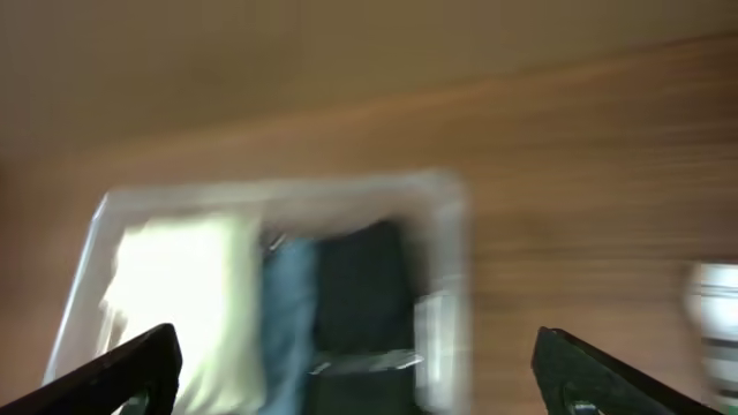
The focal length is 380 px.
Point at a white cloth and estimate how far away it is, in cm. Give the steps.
Position in the image: (186, 283)
Endpoints: (109, 317), (258, 312)
Span in pixels = √((258 - 109)² + (317 - 312)²) = 149 px
Actual span ≈ 15.4 cm
Depth = focal length · actual span / span in pixels = 380 · 15.4 / 149 = 39.3 cm
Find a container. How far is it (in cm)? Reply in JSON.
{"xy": [311, 208], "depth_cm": 42.4}
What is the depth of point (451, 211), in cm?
43.6
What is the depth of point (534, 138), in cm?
43.8
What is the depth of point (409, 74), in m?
0.47
